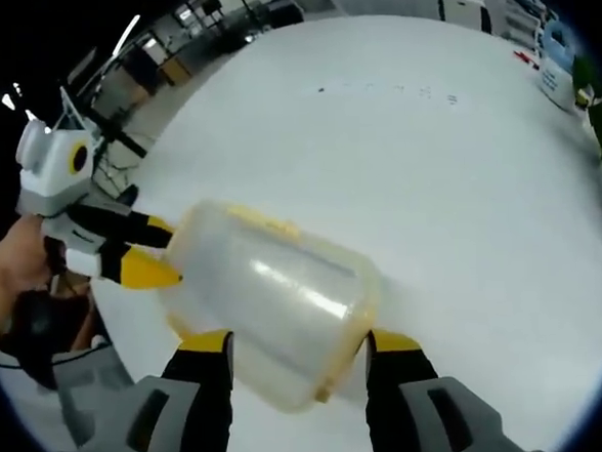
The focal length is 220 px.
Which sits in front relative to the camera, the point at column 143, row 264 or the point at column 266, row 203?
the point at column 143, row 264
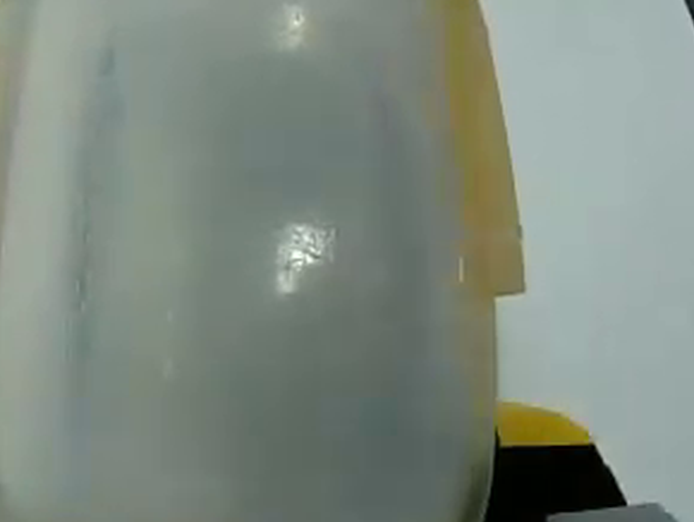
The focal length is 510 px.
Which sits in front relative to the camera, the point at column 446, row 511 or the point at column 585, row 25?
the point at column 446, row 511
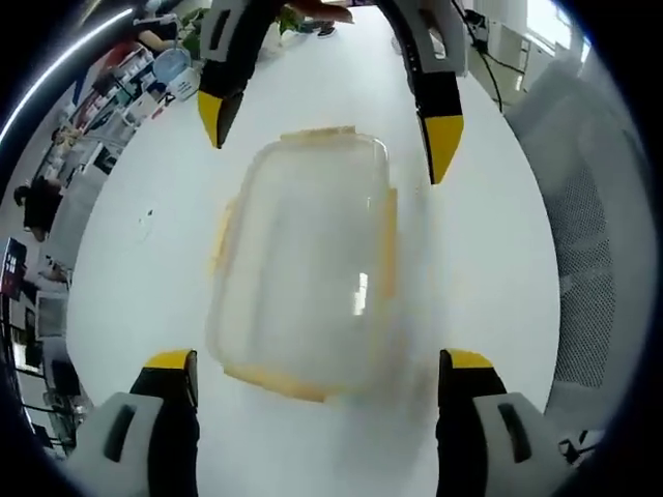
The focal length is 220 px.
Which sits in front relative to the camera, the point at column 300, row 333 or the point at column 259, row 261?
the point at column 300, row 333
